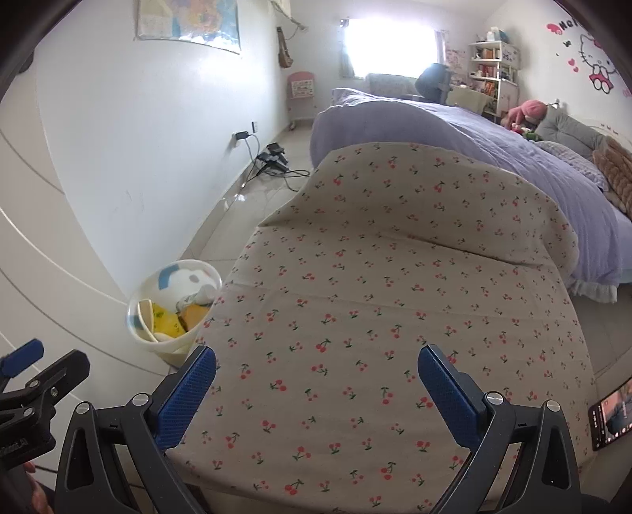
### Camera-to-point 433,154 range? A rough figure will do. Answer in a sentence.
That's 29 cm.

### How much distance lies between point 457,301 and point 248,141, point to point? A rough figure will do. Tell me briefly.
About 156 cm.

### Range to point 248,141? A rough figure will do. Answer in a sentence.
The camera is 138 cm from point 248,141.

### depth from camera for point 348,161
A rough figure will do. Answer in a sentence.
It's roughly 34 cm from the lens.

### I'm trying to figure out if point 471,408 or point 457,301 is closer to the camera. Which? Answer in a sentence.
Point 471,408 is closer.

### How far away from the viewer does point 202,92 sit? A rough figure will do. Answer in a sentence.
I'd say 77 cm.

### need distance point 471,408 to point 433,154
A rough figure will do. Tell me briefly.
About 34 cm apart.

### Could you estimate how far point 301,304 is from the camera? A rough figure will do. Answer in a sentence.
It's 31 cm away.

